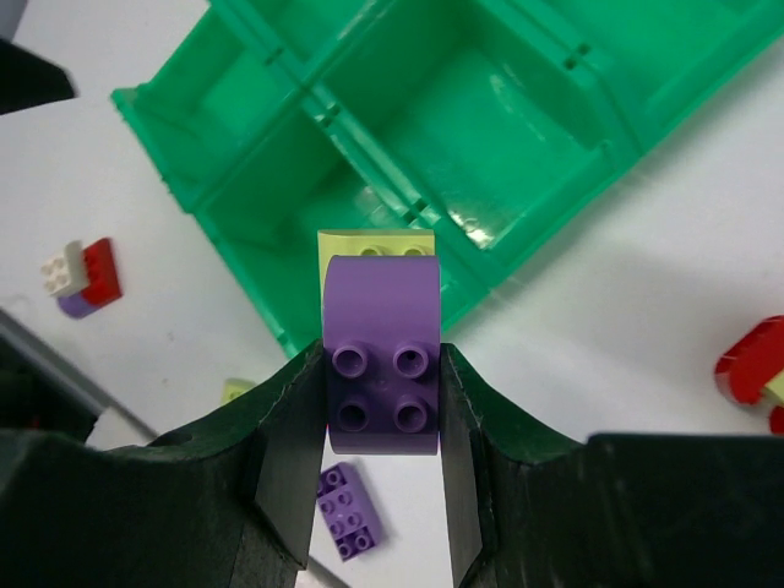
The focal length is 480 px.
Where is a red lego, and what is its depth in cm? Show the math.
Location: (104, 290)
Opposite edges: (91, 245), (104, 305)
Apparent size = √((104 − 91)² + (305 − 245)²) = 61 px
Actual size ≈ 5.9 cm
Distance from the camera = focal length × actual size ÷ apparent size = 480 × 5.9 ÷ 61 = 46.4 cm
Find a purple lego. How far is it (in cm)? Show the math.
Location: (382, 300)
Opposite edges: (381, 256), (381, 452)
Apparent size = 452 − 256 = 196 px
Actual size ≈ 5.8 cm
Distance from the camera = focal length × actual size ÷ apparent size = 480 × 5.8 ÷ 196 = 14.2 cm
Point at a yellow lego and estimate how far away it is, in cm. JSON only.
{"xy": [365, 241], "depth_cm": 18.5}
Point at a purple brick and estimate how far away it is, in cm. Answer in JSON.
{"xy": [71, 305], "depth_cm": 46.5}
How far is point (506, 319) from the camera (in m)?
0.339
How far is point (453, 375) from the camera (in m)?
0.112
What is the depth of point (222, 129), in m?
0.436
